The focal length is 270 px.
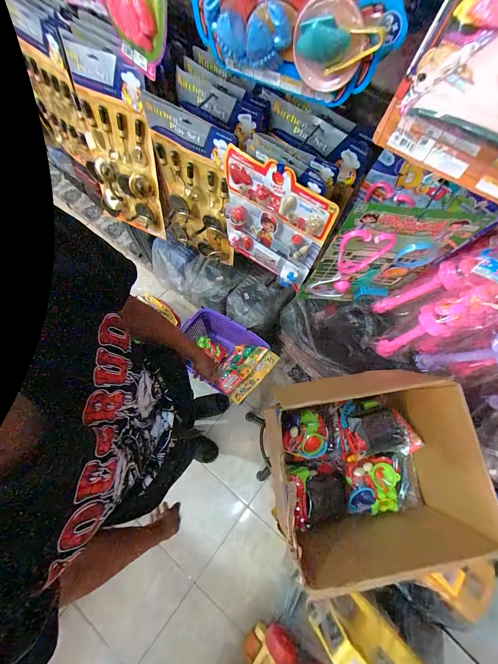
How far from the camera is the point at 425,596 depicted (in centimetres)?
106.5

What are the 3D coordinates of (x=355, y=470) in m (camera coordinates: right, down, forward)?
(0.316, 0.412, 0.788)

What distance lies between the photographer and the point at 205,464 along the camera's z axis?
1449 millimetres

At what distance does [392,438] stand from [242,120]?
98.0 centimetres

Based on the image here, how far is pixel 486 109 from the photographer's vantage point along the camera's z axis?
237mm

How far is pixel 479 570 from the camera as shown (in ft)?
3.288

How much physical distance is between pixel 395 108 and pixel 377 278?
0.509 m

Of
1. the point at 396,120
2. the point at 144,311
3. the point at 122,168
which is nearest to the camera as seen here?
the point at 396,120

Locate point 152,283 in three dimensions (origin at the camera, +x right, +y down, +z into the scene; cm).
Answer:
(-65.3, -33.2, 180.4)

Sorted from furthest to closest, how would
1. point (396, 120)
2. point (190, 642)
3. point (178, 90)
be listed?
point (190, 642) > point (178, 90) > point (396, 120)

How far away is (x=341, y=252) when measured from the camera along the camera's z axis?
0.630m

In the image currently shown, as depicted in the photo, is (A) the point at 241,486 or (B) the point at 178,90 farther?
(A) the point at 241,486

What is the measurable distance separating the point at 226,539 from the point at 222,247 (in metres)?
1.540

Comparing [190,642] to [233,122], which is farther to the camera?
[190,642]

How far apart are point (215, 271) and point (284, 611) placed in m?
1.567

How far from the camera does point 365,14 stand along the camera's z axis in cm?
30.6

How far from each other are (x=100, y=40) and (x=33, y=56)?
327mm

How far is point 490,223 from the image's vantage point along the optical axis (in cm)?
54.4

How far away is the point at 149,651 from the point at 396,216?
1982 mm

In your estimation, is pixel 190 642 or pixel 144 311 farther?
pixel 190 642

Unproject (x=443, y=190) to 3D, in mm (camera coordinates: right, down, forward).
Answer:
(401, -292, 549)

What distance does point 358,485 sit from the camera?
2.529 feet

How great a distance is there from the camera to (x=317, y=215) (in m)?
0.617
